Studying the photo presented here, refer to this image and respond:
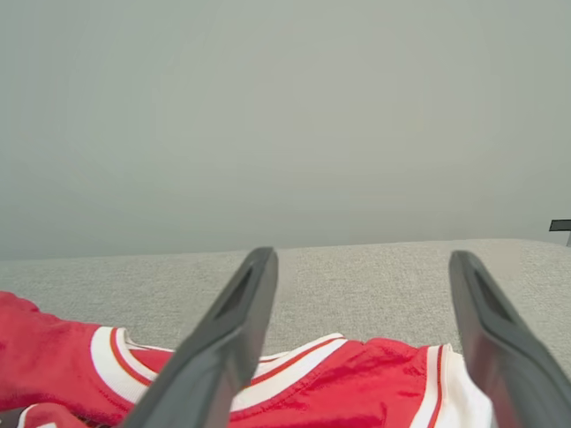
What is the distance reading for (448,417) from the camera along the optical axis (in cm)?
21.9

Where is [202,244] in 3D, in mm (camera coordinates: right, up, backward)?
(-114, -43, -625)

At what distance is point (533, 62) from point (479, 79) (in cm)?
6.5

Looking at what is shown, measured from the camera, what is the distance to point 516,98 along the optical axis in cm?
49.7

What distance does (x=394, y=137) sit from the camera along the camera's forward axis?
1.740 ft

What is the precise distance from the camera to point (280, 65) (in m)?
0.506

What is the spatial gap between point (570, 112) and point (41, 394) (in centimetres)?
59.0

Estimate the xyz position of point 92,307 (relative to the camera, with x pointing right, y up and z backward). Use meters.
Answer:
(-0.140, -0.068, -0.337)

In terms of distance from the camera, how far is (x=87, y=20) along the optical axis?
508 millimetres

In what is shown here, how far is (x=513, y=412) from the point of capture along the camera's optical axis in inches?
2.60

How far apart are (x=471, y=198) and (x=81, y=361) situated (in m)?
0.487

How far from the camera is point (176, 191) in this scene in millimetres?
592

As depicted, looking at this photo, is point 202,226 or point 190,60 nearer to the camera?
point 190,60

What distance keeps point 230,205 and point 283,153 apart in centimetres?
10.4

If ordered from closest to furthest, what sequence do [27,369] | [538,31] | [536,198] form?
[27,369], [538,31], [536,198]

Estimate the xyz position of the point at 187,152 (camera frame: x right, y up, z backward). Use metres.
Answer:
(-0.121, 0.077, -0.566)

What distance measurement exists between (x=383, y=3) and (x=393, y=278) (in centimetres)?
30.3

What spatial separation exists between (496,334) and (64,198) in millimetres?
631

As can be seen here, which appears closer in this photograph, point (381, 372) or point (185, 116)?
point (381, 372)

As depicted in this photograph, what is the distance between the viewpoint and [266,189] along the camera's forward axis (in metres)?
0.578

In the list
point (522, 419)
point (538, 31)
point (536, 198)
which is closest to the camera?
point (522, 419)

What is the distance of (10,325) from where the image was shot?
248 millimetres

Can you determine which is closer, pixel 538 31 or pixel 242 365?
pixel 242 365
